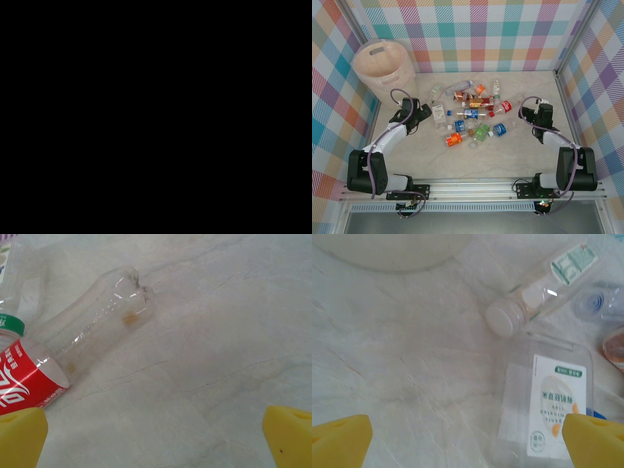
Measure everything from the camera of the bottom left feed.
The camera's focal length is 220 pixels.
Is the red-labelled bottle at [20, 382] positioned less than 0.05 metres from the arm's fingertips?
No
